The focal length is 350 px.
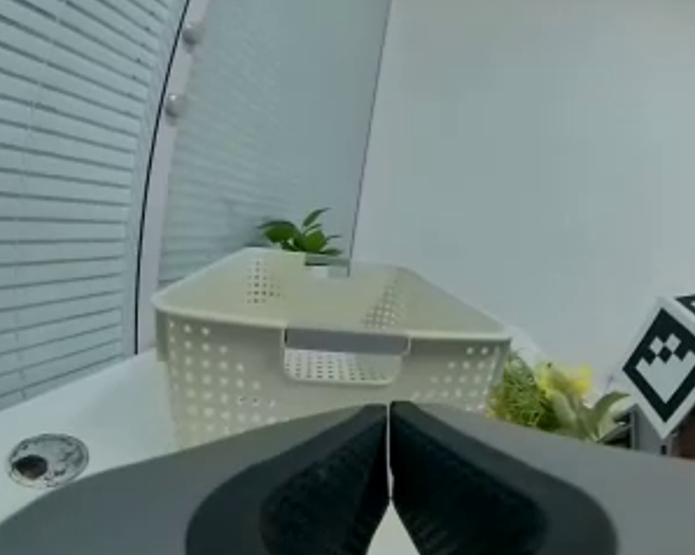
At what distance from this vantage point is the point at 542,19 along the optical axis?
1324mm

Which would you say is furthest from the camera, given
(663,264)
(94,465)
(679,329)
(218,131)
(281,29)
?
(663,264)

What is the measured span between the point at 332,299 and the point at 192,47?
42.0 centimetres

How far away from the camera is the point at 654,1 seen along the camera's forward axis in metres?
1.142

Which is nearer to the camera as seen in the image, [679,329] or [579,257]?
[679,329]

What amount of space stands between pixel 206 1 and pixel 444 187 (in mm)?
1292

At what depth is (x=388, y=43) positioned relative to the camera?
4.779ft

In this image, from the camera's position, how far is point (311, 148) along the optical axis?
35.90 inches

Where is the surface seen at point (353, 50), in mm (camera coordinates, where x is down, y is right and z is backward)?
(-753, 5, -1029)

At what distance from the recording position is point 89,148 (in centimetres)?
35.0

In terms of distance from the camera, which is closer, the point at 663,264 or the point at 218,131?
the point at 218,131

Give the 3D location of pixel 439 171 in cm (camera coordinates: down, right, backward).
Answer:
(-48.2, 41.5, -151.0)

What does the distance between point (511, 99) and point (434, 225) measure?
71.5cm

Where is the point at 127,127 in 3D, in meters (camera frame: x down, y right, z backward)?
(-0.183, -0.284, -0.390)

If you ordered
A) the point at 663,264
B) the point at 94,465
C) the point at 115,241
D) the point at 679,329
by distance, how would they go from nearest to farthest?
the point at 679,329, the point at 94,465, the point at 115,241, the point at 663,264

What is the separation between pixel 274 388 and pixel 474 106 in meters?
1.631

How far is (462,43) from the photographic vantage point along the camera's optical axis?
56.07 inches

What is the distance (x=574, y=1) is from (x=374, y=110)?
1.256m

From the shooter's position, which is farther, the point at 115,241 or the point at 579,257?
the point at 579,257

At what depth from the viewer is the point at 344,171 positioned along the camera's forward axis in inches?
47.47

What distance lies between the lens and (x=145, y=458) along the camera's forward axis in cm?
26.0

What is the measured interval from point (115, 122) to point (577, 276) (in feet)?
5.707

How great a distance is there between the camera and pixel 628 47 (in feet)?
4.036
